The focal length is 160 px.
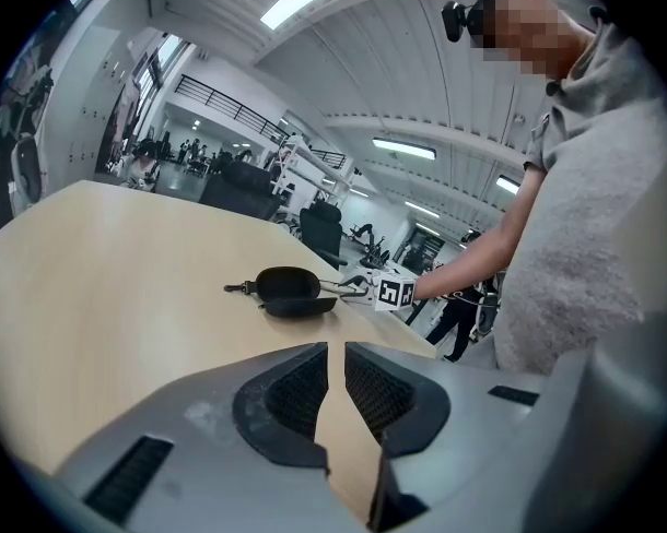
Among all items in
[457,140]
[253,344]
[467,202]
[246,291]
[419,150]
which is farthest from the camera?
[467,202]

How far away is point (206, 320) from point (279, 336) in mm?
120

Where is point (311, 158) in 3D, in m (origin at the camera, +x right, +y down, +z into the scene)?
(-0.477, -2.287, 3.108)

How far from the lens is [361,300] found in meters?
0.435

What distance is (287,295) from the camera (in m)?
0.372

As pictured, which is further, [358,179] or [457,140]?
[358,179]

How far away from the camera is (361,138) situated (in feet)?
10.082

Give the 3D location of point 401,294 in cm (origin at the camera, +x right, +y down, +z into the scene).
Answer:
(14.2, 5.9, 32.8)

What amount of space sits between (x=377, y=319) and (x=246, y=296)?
1.229 feet

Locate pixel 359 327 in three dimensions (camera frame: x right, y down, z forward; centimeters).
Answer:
(6.6, 15.6, 40.7)

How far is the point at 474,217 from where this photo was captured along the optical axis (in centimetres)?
352.7

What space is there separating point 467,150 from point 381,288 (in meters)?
2.964

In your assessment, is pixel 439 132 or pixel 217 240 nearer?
pixel 217 240

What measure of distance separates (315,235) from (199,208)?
3.019 feet

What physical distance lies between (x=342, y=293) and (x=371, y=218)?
476.0 centimetres

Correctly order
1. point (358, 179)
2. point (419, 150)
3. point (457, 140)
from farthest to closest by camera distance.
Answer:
point (358, 179) → point (419, 150) → point (457, 140)

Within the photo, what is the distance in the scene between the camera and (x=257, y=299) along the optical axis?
314 mm

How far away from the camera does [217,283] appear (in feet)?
0.945

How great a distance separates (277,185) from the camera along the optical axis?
270.6 cm

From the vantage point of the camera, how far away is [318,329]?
0.329 metres

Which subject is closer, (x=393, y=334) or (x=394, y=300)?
(x=394, y=300)

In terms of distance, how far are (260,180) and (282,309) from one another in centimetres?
98.4

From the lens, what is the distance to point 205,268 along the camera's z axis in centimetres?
30.4
